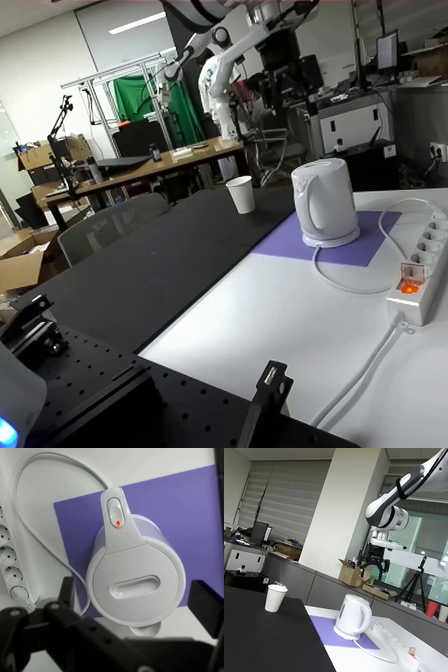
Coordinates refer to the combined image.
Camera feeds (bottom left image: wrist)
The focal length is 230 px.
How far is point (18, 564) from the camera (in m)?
0.45
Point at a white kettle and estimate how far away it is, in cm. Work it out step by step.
Position in the image: (136, 564)
Endpoints: (93, 551), (183, 568)
Apparent size = sqrt((183 - 93)^2 + (568 - 551)^2) = 92 px
Physical size: about 11.0 cm
Depth = focal length * physical size / apparent size = 230 * 11.0 / 92 = 27.5 cm
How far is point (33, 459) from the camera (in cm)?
42.1
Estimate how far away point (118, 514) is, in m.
0.26
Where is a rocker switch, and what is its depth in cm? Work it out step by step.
Position in the image: (115, 509)
Endpoints: (111, 498), (119, 527)
Apparent size = sqrt((119 - 111)^2 + (527 - 498)^2) = 30 px
Physical size: about 3.6 cm
Depth = focal length * physical size / apparent size = 230 * 3.6 / 30 = 27.6 cm
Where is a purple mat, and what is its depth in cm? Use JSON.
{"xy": [189, 511], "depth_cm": 41.5}
